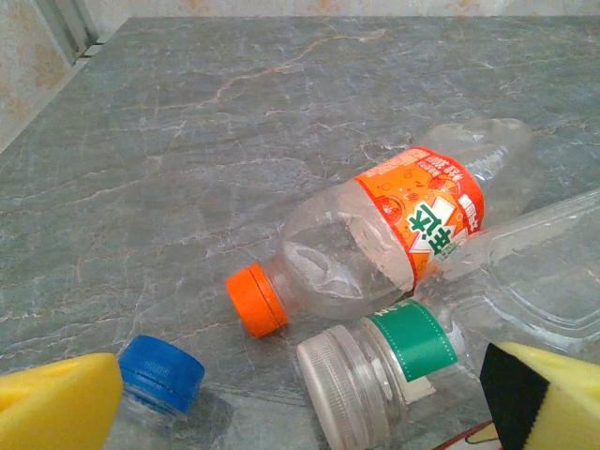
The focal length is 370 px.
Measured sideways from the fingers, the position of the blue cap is 5 cm left.
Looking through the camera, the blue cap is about 13 cm away.
